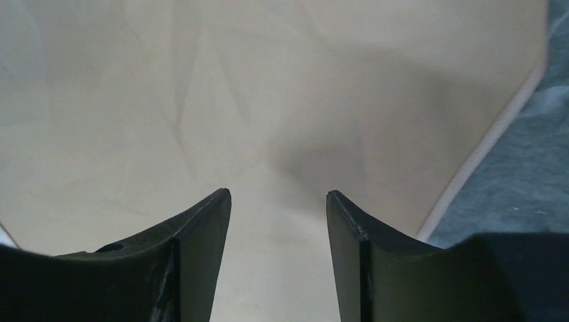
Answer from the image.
Q1. What's the camera's distance to pixel (441, 188)?
(A) 93 millimetres
(B) 370 millimetres
(C) 186 millimetres
A1. C

Q2. Which is further off, pixel (394, 17) or pixel (64, 176)?
(A) pixel (394, 17)
(B) pixel (64, 176)
A2. B

Q3. Is pixel (264, 250) less than 400 millimetres out from the lens?
(A) No
(B) Yes
A3. B

Q4. does pixel (84, 58) exceed 100 millimetres in distance from the camera
(A) No
(B) Yes
A4. B

Q5. So how far away from us is pixel (178, 66) in this picture?
(A) 187 millimetres
(B) 101 millimetres
A5. A

Q6. If you stretched a string from pixel (441, 188) straight to pixel (394, 17), how long would it be?
(A) 110 millimetres
(B) 62 millimetres
(C) 195 millimetres
A6. A

Q7. Compute the depth of pixel (382, 161) in camera coordinates.
(A) 186 millimetres
(B) 102 millimetres
A7. A

